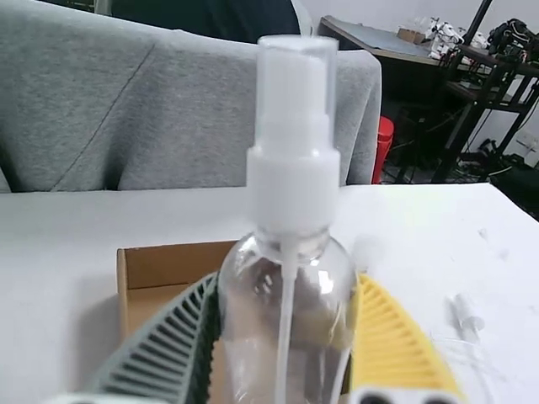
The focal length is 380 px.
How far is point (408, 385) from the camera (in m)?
0.07
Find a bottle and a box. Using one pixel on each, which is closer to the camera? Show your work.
Bottle: at (289, 278), depth ≈ 9.3 cm
Box: at (408, 35), depth ≈ 190.5 cm
Depths: 9.3 < 190.5
Closer to the camera: bottle
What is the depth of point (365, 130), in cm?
53.7
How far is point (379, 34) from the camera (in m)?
1.93
